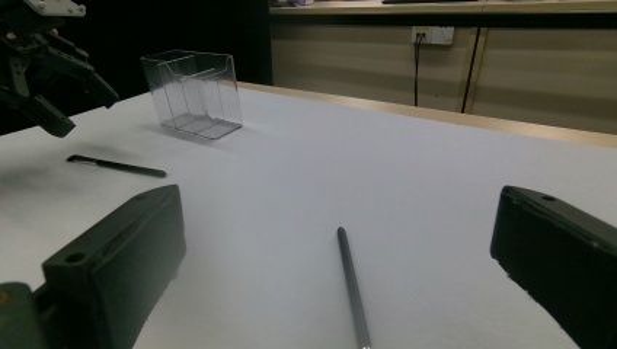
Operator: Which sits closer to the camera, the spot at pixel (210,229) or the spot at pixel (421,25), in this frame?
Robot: The spot at pixel (210,229)
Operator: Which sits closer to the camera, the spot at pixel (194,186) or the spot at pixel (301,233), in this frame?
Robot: The spot at pixel (301,233)
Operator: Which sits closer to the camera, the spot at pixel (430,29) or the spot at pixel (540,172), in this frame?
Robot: The spot at pixel (540,172)
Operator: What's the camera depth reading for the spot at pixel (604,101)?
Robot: ~1172mm
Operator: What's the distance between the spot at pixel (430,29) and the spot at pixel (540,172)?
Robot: ~1214mm
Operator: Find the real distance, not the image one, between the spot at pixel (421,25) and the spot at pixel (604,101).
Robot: ~734mm
